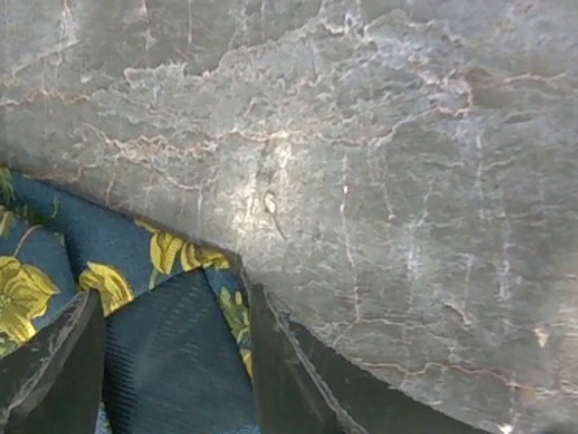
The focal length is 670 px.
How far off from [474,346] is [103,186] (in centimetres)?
11.3

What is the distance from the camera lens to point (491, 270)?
0.168m

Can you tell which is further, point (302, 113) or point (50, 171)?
point (50, 171)

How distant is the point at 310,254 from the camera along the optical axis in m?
0.181

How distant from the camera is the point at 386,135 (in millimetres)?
175

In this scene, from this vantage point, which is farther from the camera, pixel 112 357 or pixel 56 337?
pixel 112 357

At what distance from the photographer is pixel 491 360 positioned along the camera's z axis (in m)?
0.169

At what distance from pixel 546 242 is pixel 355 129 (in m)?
0.052

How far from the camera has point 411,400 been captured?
0.295 feet

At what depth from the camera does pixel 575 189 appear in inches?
6.41

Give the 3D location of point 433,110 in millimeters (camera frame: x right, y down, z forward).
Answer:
(34, -26, 171)

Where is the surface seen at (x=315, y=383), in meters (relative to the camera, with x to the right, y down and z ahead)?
(0.003, 0.023, 0.093)

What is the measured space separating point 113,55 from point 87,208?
4.8cm

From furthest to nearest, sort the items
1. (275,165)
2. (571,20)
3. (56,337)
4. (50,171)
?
1. (50,171)
2. (275,165)
3. (571,20)
4. (56,337)

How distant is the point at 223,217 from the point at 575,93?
0.296 feet

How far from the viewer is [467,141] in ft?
0.555

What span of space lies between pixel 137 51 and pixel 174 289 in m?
0.072

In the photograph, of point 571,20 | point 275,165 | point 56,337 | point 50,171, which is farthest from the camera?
point 50,171

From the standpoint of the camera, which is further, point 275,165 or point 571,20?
point 275,165

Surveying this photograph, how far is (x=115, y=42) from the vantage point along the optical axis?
0.197 m

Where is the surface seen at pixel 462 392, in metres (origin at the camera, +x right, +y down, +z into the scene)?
(0.041, 0.043, 0.171)

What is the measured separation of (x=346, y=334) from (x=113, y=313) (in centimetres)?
6.4

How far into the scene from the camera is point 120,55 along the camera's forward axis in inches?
7.75
